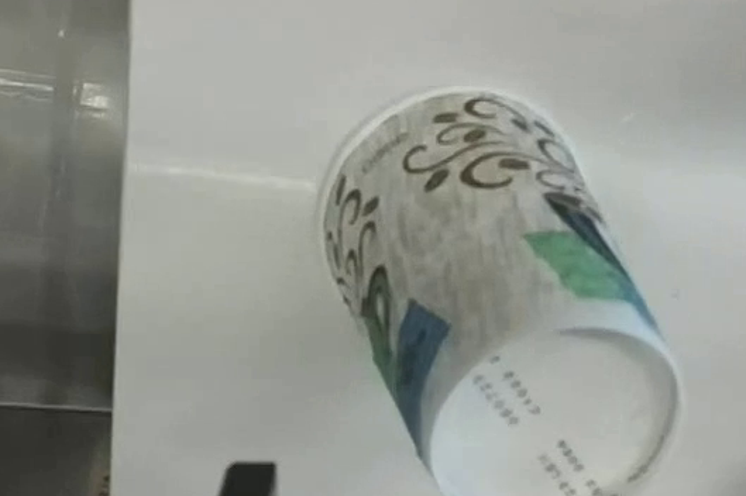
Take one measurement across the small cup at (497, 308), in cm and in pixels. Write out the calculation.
Real span ~ 6.5 cm
Endpoints: (376, 369), (617, 250)
Span in pixels = sqrt((617 - 376)**2 + (369 - 250)**2) = 269 px
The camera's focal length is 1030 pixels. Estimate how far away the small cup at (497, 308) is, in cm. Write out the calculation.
Depth = focal length * real span / span in pixels = 1030 * 6.5 / 269 = 24.9 cm
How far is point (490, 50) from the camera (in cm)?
29.7
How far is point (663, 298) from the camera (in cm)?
35.2
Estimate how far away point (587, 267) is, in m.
0.24
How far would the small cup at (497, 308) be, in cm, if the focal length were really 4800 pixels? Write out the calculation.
Depth = focal length * real span / span in pixels = 4800 * 6.5 / 269 = 116.0 cm
